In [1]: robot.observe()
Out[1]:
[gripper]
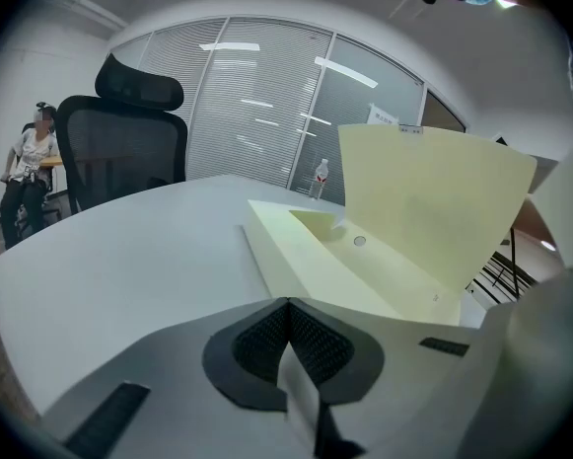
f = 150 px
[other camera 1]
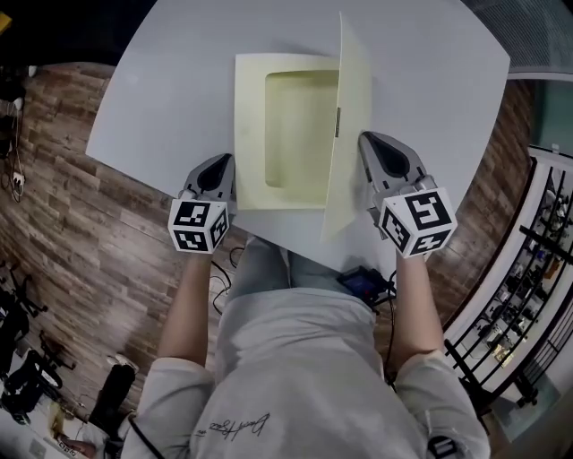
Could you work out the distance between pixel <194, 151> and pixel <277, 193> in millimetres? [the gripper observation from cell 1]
1129mm
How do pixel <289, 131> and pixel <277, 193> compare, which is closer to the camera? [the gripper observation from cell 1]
pixel <277, 193>
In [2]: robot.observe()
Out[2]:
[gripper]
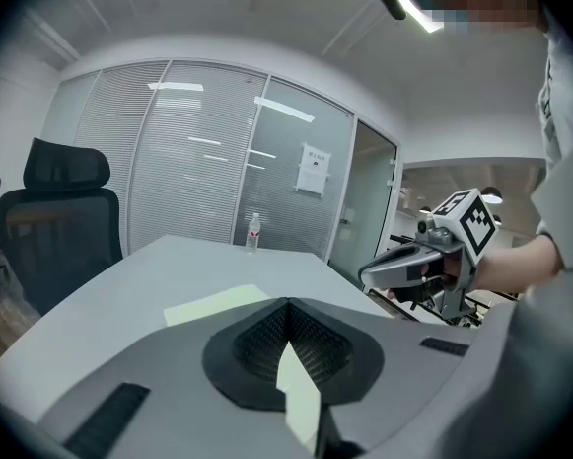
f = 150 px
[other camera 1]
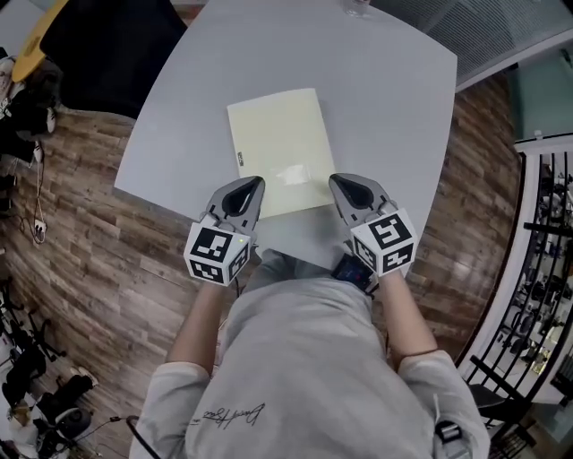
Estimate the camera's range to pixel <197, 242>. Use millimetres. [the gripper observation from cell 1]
204mm
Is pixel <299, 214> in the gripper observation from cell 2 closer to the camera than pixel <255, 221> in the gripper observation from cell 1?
no
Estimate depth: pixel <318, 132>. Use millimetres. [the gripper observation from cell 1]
1131mm
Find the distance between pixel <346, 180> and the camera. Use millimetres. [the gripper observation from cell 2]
1555mm
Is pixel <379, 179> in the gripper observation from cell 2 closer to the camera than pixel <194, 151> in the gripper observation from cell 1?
no
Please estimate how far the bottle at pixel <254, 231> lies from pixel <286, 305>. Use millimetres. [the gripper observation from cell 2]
708mm
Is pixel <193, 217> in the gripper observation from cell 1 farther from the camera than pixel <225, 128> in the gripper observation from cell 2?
no
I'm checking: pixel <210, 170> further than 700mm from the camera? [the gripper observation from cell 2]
yes
